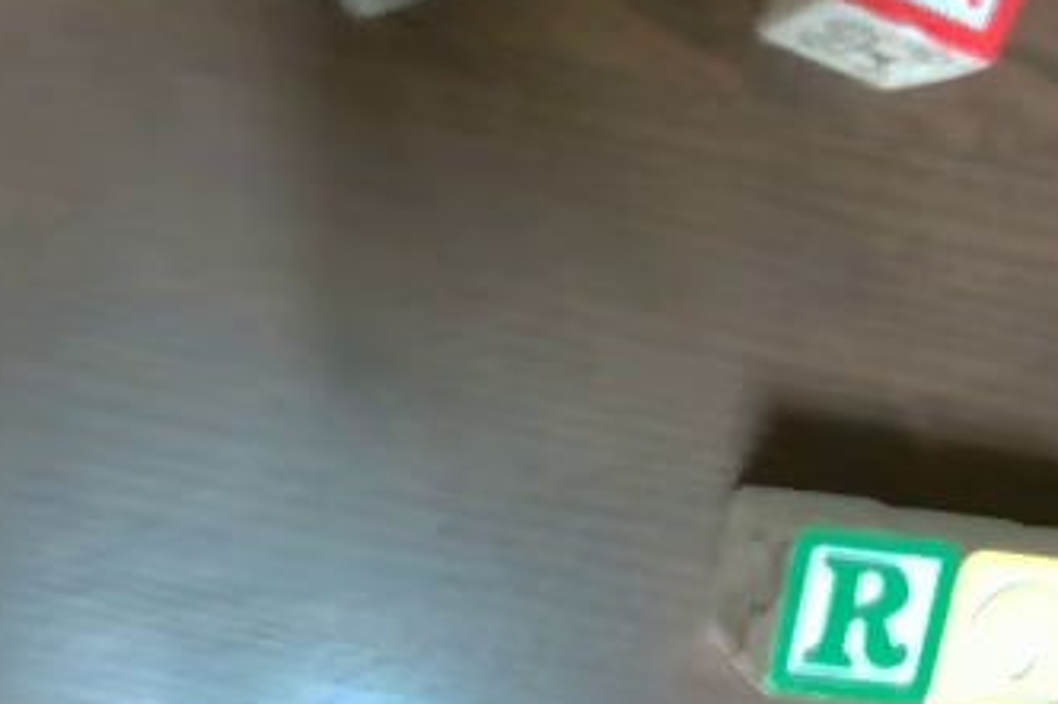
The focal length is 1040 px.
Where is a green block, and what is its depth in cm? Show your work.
Position in the image: (871, 581)
Edge pixels: (852, 701), (876, 537)
Size in pixels = sqrt((876 - 852)**2 + (701 - 537)**2) = 166 px
Real size ~ 2.9 cm
Depth = focal length * real size / size in pixels = 1040 * 2.9 / 166 = 18.2 cm
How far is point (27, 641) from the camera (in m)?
0.194
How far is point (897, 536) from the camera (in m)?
0.175
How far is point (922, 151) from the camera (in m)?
0.190
